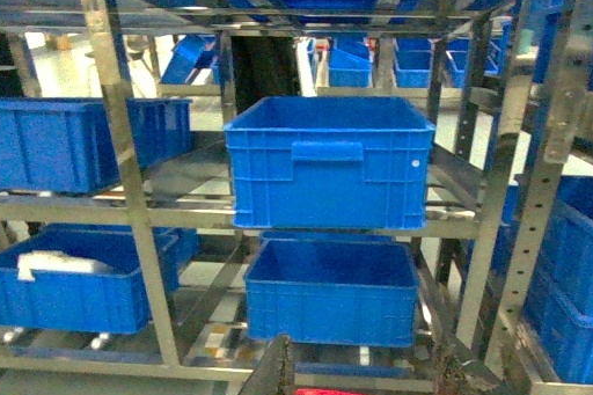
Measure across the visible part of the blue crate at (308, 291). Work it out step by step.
Actual span ≈ 40.6 cm
Endpoints: (246, 289), (416, 296)
Span in the image = √((416 - 246)² + (296 - 289)²) = 170 px
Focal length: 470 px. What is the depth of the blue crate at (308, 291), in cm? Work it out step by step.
Depth = focal length × actual span / span in the image = 470 × 40.6 / 170 = 112.2 cm
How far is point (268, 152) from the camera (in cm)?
70.5
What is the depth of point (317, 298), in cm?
112.4
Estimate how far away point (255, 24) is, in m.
1.145
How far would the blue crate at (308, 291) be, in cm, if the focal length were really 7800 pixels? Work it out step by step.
Depth = focal length × actual span / span in the image = 7800 × 40.6 / 170 = 1862.8 cm
